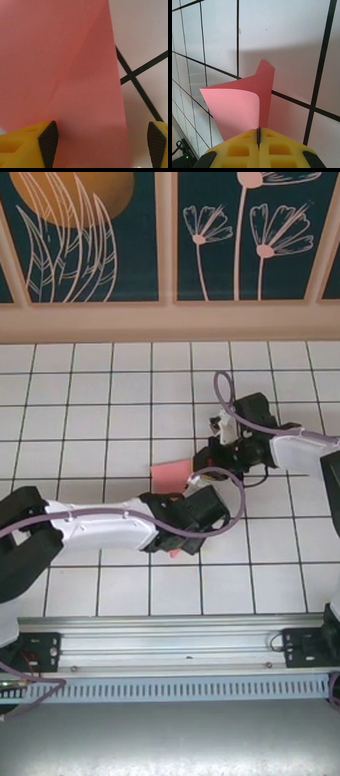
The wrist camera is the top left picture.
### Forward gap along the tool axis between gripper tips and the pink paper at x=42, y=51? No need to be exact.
Approx. 4 centimetres

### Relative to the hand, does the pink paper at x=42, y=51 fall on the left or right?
Left

